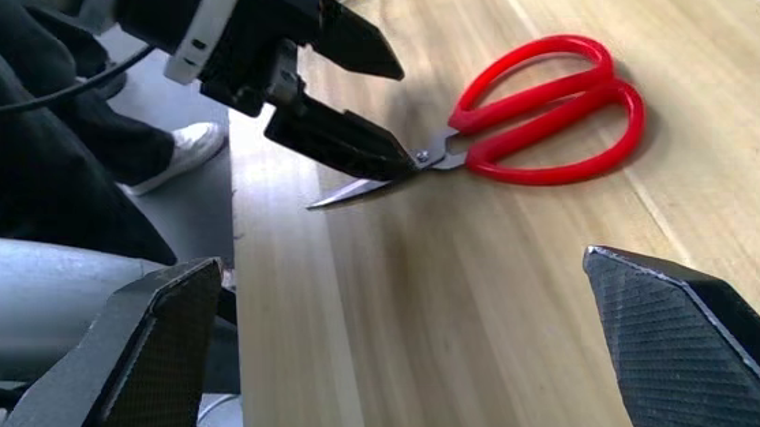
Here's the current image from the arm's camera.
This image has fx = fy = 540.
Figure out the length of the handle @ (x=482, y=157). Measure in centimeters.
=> 7.0
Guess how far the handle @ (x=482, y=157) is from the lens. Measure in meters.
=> 0.256
